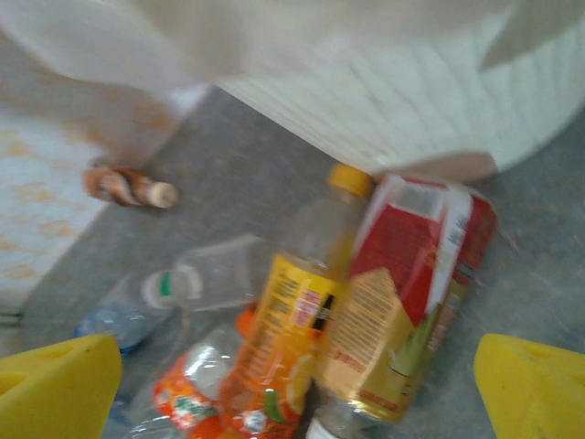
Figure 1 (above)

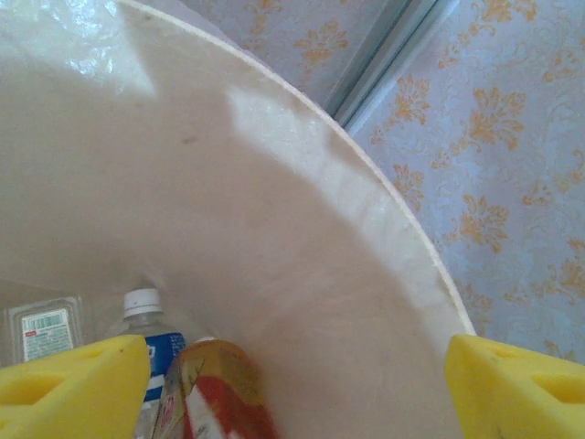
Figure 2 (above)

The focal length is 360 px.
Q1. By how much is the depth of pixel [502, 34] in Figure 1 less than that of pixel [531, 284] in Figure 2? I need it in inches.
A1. 6.6 inches

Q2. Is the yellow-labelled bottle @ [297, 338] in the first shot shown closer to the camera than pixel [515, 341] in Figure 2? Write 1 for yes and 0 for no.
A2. 1

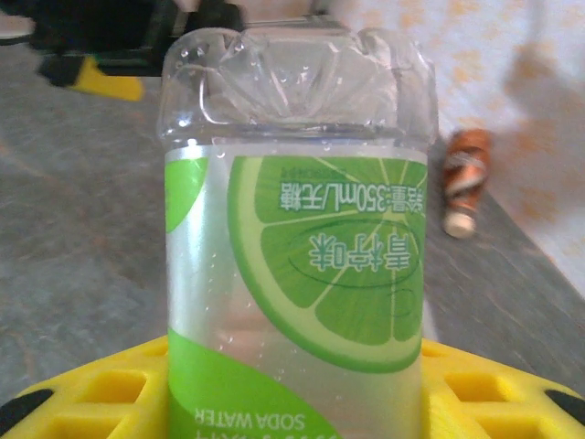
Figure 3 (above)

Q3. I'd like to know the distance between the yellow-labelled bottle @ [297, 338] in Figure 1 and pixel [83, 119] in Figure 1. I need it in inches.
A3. 16.9 inches

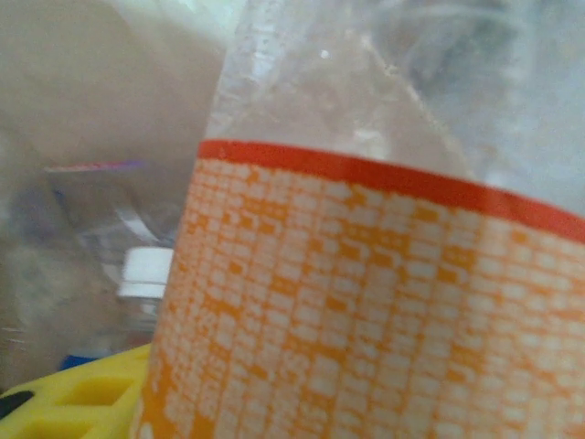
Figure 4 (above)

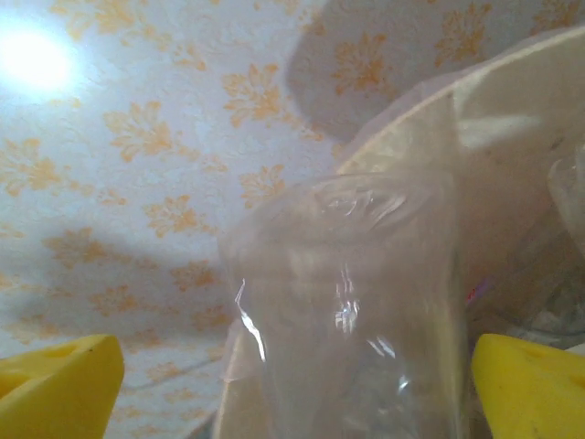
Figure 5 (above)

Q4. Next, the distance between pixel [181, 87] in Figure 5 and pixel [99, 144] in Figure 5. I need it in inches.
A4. 3.2 inches

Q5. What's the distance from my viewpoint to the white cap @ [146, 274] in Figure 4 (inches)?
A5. 5.7 inches

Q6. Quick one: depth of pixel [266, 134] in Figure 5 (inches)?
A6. 12.5 inches

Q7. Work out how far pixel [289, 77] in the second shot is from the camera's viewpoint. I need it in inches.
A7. 14.9 inches

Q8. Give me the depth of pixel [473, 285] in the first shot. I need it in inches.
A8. 9.1 inches

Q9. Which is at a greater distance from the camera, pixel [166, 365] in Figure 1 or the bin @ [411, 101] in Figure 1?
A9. pixel [166, 365] in Figure 1

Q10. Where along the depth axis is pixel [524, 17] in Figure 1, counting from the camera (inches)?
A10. 5.0 inches

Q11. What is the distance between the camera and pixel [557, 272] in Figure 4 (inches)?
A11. 2.0 inches

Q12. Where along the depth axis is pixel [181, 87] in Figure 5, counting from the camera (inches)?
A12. 10.6 inches

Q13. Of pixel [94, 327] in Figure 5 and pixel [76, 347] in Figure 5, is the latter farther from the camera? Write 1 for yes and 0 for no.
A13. 0

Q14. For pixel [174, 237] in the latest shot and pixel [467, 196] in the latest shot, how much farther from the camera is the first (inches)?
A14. 8.0 inches

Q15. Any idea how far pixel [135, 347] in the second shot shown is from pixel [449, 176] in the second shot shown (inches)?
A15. 12.9 inches

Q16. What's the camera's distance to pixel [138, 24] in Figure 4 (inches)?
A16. 5.2 inches

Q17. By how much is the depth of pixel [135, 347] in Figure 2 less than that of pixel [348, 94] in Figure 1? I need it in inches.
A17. 2.5 inches

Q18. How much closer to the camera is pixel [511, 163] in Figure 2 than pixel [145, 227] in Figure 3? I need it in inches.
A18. 3.5 inches

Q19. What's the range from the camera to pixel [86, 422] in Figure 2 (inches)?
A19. 2.6 inches

